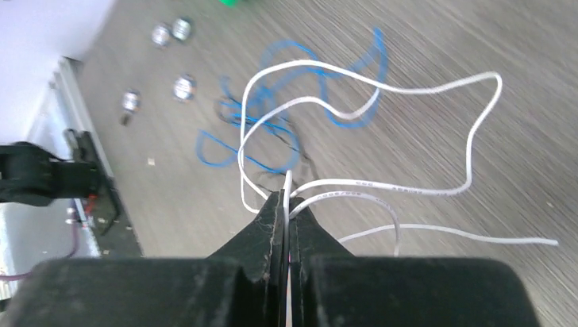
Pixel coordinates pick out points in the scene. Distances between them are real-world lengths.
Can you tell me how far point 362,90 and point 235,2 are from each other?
22.4 cm

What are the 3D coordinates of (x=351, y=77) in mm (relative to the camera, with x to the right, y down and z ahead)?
(61, -85, 337)

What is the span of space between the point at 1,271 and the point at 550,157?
114.5 centimetres

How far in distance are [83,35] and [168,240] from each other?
0.519 metres

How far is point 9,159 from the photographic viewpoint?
1.618 ft

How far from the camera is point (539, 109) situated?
0.245m

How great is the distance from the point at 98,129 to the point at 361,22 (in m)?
0.520

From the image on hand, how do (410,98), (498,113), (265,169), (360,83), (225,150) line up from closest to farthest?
1. (498,113)
2. (410,98)
3. (360,83)
4. (265,169)
5. (225,150)

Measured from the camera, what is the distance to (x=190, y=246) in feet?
1.509

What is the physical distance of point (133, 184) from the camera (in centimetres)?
55.0

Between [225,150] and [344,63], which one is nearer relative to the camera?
[344,63]

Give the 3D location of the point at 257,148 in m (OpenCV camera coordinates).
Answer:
(-0.037, -0.017, 0.401)

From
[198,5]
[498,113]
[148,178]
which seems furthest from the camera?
[148,178]

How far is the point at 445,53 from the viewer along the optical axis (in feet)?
0.938

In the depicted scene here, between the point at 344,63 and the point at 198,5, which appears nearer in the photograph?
the point at 344,63

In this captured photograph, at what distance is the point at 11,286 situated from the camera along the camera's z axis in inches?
32.32

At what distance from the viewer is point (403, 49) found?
1.009 ft

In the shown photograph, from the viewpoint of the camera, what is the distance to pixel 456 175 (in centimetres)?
27.5

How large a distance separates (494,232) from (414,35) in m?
0.179

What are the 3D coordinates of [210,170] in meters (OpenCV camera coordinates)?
(-0.101, 0.009, 0.446)

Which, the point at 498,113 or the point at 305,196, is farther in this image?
the point at 305,196

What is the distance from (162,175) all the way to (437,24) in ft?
1.327

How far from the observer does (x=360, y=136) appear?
328mm
